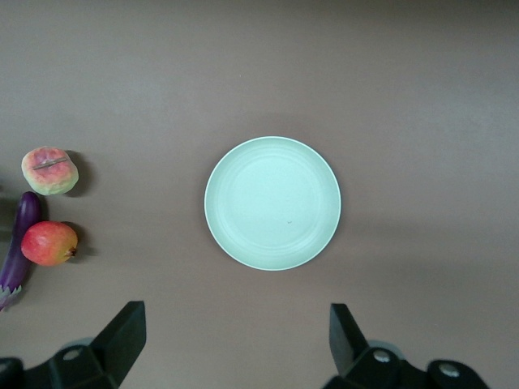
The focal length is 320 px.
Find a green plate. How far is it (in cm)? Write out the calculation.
Position in the image: (272, 203)
Endpoints: (203, 203), (340, 203)
Apparent size = 340 - 203 = 137 px
Physical size ≈ 23.0 cm
Depth = focal length · physical size / apparent size = 320 · 23.0 / 137 = 53.7 cm
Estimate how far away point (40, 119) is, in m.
0.551
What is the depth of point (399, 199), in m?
0.538
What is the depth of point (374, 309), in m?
0.568
